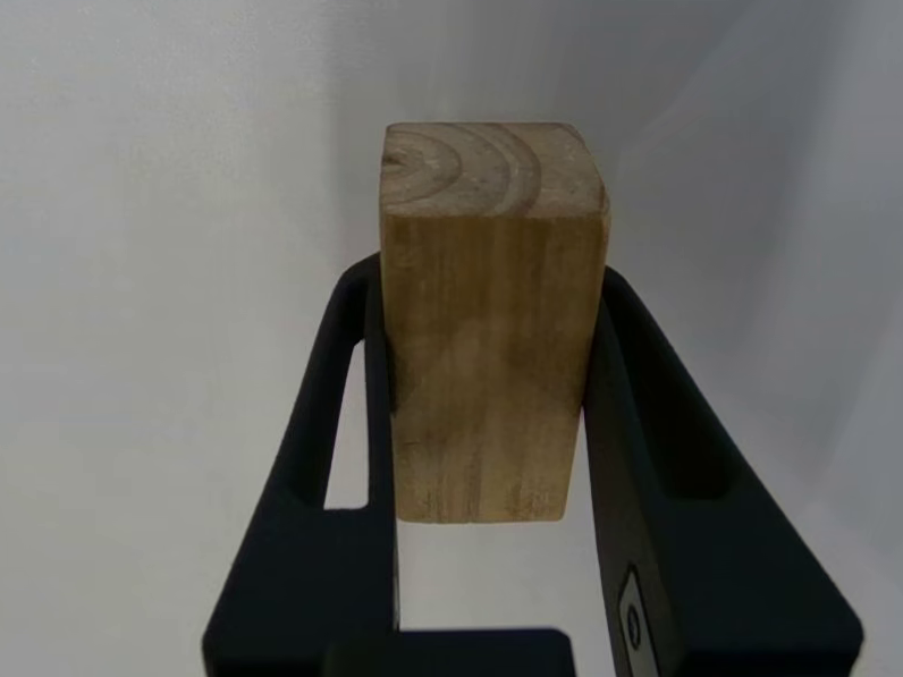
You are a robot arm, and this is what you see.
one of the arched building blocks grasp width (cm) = 2.9
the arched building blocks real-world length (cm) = 6.5
